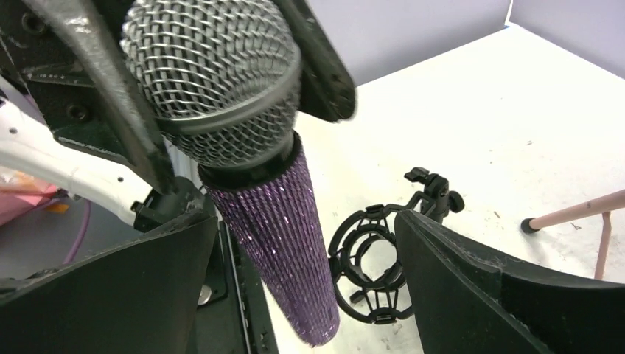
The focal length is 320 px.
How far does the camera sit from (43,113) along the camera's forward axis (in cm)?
10.6

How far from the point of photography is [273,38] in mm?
86

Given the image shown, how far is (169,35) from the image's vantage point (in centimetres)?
7.6

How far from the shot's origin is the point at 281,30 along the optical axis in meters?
0.09

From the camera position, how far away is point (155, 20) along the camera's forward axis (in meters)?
0.08

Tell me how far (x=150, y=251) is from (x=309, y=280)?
0.09 meters

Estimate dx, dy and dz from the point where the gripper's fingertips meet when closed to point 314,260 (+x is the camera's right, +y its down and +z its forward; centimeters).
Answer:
(0.5, 2.2, 0.2)

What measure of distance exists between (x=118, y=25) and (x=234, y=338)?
0.41 m

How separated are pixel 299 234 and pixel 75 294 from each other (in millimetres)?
84

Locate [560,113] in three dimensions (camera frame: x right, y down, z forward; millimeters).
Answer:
(425, -107, 537)

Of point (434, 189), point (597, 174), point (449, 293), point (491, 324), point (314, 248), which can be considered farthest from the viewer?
point (597, 174)

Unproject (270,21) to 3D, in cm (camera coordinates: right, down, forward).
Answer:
(-1.1, -4.2, 8.6)

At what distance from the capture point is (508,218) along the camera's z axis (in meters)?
0.44

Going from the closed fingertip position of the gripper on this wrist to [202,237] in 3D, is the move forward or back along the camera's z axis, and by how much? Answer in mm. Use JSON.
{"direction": "back", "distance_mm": 20}

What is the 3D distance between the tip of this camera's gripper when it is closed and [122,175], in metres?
0.33

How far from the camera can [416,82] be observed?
0.67 m

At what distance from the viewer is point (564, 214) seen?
0.33 m

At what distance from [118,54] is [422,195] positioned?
250mm

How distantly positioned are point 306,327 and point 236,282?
11.93 inches

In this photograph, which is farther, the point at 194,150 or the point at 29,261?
the point at 29,261

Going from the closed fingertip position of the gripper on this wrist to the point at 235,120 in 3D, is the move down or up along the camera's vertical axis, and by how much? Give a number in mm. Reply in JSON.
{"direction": "up", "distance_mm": 33}

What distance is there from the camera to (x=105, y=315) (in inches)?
2.70

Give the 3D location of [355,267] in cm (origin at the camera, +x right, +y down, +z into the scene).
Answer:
(4.1, 8.1, 28.6)

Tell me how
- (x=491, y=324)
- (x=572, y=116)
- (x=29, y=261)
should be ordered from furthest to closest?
(x=29, y=261)
(x=572, y=116)
(x=491, y=324)

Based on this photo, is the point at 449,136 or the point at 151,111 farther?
the point at 449,136

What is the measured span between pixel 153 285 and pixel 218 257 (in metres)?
0.43

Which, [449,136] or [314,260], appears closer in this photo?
[314,260]
